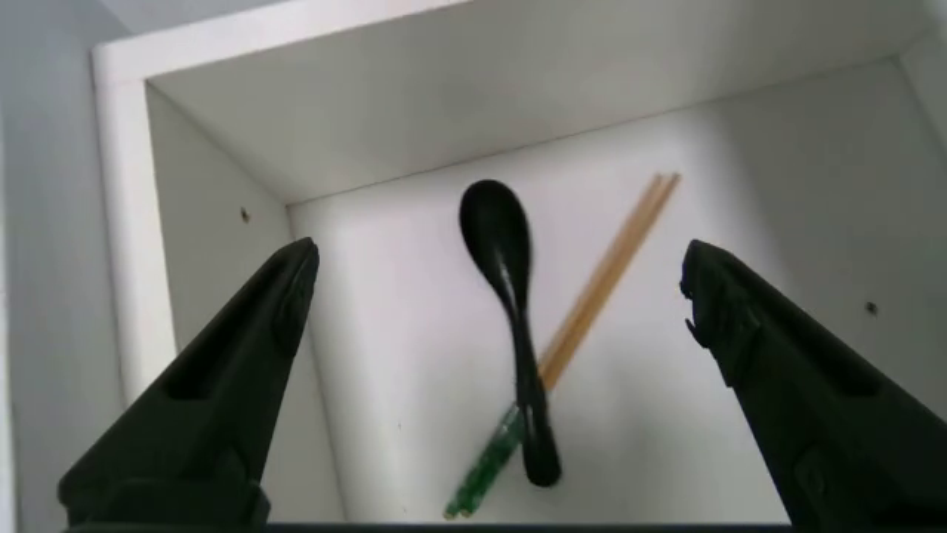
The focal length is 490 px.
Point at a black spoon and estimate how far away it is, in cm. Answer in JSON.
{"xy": [500, 237], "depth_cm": 27.7}
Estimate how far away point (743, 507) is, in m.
0.253
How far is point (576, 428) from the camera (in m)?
0.277
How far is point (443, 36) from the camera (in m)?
0.208
